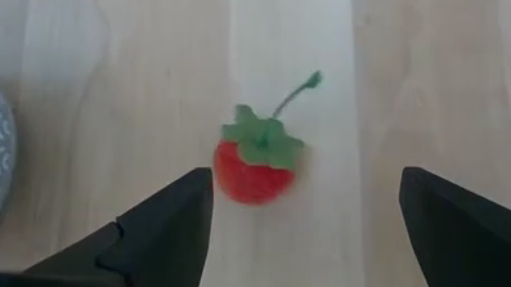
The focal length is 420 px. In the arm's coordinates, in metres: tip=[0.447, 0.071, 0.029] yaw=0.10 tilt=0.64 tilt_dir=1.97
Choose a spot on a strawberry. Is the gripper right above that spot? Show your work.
Strawberry: at (259, 151)
Going straight down, the gripper lands at: (323, 197)
Offset right in the image ~ -0.020 m
Offset up in the image ~ 0.014 m
Image right, in the arm's axes = (cos(yaw), sin(yaw)) = (cos(0.10), sin(0.10)) = (0.995, 0.100)
Image up, in the arm's axes = (-sin(yaw), cos(yaw)) = (-0.100, 0.995)
Move = offset right * image right + offset up * image up = -0.020 * (0.995, 0.100) + 0.014 * (-0.100, 0.995) = (-0.021, 0.012) m
Goal = tip + move = (0.447, 0.071) + (-0.021, 0.012) = (0.426, 0.083) m
Distance to move = sqrt((-0.021)**2 + 0.012**2) = 0.024 m
Lined up (within 0.02 m)? 0.024 >= 0.02, so no
